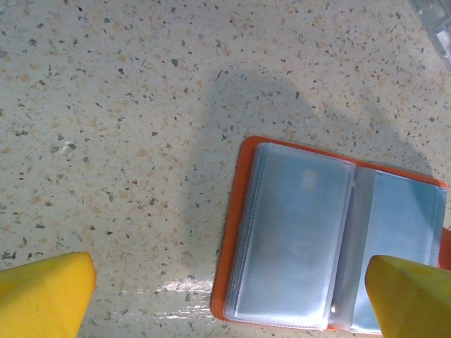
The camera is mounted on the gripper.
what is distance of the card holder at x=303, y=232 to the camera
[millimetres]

150 mm.

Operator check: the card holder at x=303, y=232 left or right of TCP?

Right.

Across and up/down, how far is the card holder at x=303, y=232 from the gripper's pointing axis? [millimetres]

Right 40 mm, down 26 mm.

